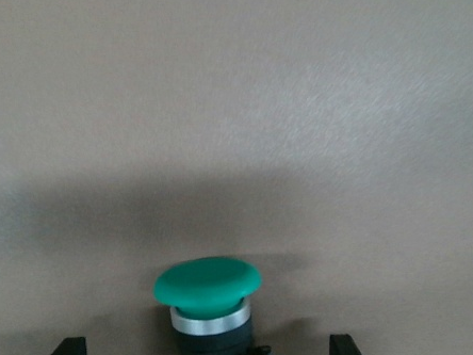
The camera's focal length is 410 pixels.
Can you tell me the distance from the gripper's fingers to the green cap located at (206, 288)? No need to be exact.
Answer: 3 cm.
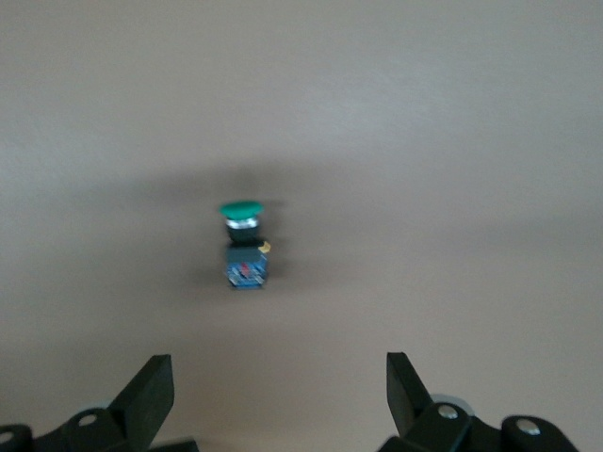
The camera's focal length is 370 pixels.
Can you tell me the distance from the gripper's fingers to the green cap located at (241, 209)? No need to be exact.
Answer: 19 cm.
